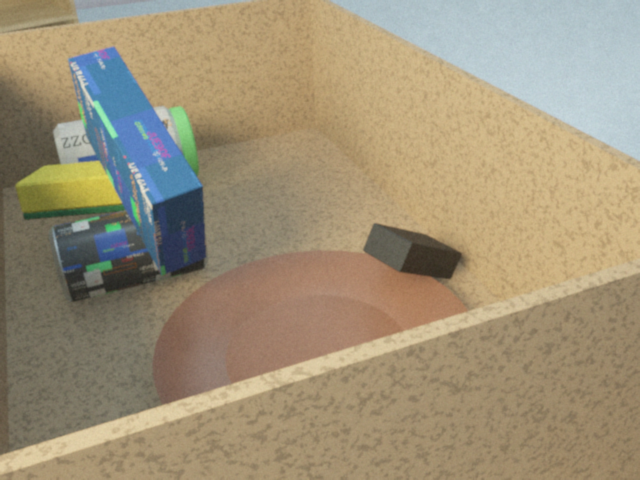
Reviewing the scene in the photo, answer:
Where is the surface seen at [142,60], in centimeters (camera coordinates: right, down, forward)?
(-19.9, -20.1, 75.6)

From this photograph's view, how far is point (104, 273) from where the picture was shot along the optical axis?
0.552 m

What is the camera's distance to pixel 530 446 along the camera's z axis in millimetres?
340

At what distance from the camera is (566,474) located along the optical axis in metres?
0.368

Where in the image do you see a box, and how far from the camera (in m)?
[140,160], 0.479 m

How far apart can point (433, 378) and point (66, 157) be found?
0.507 meters

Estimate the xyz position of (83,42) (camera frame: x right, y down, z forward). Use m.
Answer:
(-0.253, -0.212, 0.724)

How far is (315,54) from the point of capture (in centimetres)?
82.2

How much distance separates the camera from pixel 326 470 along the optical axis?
11.28 inches

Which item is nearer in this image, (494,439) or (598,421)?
(494,439)

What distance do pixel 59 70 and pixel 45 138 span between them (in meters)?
0.080

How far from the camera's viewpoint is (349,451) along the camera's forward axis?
11.27 inches

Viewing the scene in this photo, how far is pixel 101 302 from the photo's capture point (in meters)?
0.578

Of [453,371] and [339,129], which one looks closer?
[453,371]

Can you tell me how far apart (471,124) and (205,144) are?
1.300ft

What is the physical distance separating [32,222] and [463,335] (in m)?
0.555

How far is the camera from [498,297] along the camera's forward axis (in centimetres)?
56.2

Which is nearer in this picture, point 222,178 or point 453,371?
point 453,371
